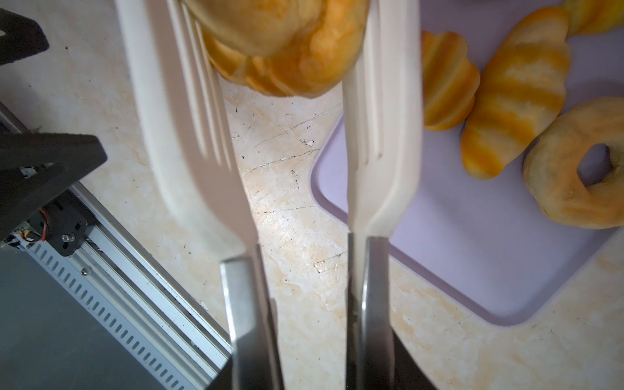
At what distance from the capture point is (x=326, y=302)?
0.264 metres

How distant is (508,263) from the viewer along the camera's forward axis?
225 millimetres

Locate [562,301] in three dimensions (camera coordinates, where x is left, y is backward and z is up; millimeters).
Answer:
(-257, -228, -109)

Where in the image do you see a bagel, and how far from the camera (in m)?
[574, 169], 0.182 m

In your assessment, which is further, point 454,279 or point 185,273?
point 185,273

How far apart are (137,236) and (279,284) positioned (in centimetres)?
19.7

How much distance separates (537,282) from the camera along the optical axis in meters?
0.224

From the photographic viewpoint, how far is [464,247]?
0.751ft

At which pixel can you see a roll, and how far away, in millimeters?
(445,81), 167 millimeters

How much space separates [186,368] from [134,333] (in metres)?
0.086

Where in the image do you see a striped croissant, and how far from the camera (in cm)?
(517, 98), 17.4 cm

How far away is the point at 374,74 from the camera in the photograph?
0.061 metres

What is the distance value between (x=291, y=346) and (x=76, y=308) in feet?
1.035

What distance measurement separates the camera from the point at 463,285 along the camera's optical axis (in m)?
0.236

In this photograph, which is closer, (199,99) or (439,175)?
(199,99)

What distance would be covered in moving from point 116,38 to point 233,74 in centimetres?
29.4

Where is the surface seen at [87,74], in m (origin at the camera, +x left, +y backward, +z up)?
(0.271, -0.258, 0.129)

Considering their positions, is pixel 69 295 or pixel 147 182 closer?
pixel 147 182

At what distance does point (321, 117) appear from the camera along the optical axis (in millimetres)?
230

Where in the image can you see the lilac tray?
(456,253)

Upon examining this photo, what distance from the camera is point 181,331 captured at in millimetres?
302
